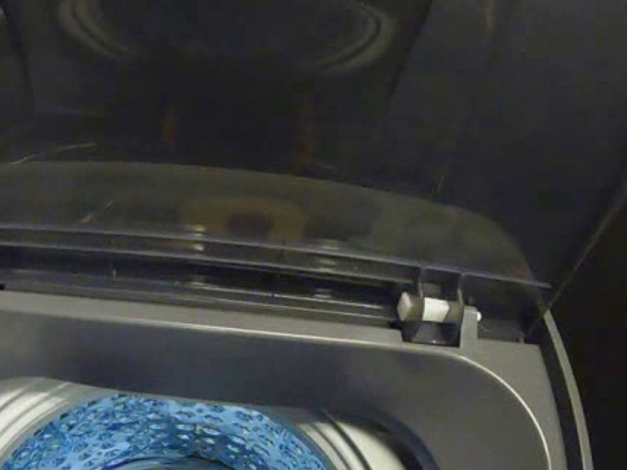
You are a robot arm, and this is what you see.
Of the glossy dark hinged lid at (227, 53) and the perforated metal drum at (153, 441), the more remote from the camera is the perforated metal drum.
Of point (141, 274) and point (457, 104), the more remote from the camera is point (141, 274).
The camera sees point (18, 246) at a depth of 213 millimeters.
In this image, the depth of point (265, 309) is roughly 226 millimeters.
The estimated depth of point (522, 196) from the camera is 219 millimeters.
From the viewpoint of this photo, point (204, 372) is 219 millimeters away.
